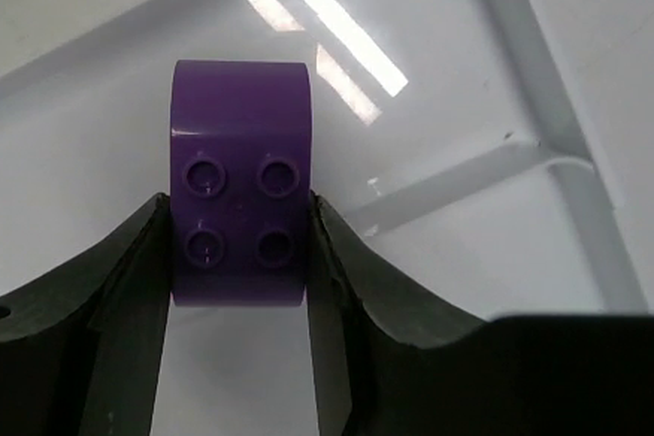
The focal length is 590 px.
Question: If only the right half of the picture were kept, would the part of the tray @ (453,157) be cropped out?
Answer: no

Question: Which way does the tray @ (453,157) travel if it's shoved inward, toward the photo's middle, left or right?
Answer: left

